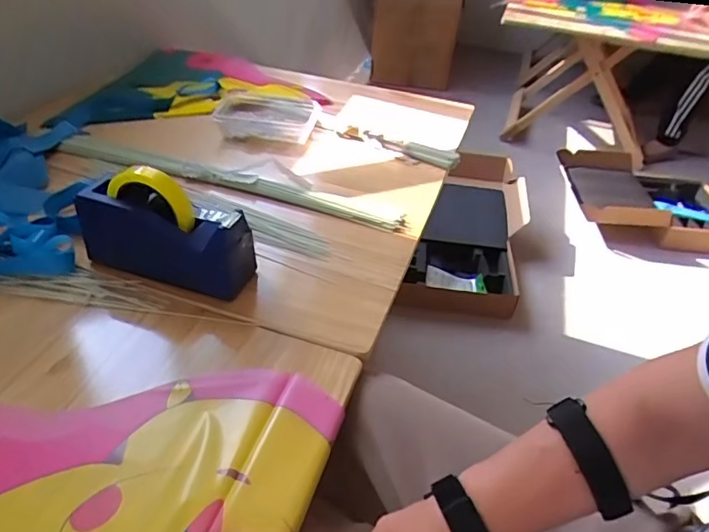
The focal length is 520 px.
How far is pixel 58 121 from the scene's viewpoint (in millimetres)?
905

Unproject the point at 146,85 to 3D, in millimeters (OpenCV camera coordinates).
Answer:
(-442, -383, 1100)

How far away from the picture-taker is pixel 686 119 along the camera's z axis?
1.870 m

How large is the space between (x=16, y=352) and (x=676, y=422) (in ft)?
2.104

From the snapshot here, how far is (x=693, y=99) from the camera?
1.802 m

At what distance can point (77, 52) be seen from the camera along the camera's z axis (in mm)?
1328

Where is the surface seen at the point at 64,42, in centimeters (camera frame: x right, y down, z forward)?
(-73.6, -56.8, 131.5)

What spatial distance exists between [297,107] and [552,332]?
85.0cm

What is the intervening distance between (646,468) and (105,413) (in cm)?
45.3

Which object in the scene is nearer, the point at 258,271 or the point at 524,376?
the point at 258,271

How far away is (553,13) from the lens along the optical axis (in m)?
1.676

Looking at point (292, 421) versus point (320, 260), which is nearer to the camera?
point (292, 421)

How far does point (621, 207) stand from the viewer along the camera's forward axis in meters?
1.560

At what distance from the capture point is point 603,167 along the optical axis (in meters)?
1.774

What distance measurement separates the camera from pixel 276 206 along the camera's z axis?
0.782m

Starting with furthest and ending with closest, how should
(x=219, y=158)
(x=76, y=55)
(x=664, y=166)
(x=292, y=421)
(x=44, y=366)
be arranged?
(x=664, y=166), (x=76, y=55), (x=219, y=158), (x=44, y=366), (x=292, y=421)

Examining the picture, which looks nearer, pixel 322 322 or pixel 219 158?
pixel 322 322

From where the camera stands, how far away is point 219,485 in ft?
1.449

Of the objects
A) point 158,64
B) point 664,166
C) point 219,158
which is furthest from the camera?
point 664,166

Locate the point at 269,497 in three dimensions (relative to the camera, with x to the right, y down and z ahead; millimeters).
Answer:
(-72, 197, 440)

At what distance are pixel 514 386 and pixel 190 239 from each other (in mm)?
1074

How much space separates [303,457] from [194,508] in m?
0.101

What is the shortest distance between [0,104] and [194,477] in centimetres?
148.1
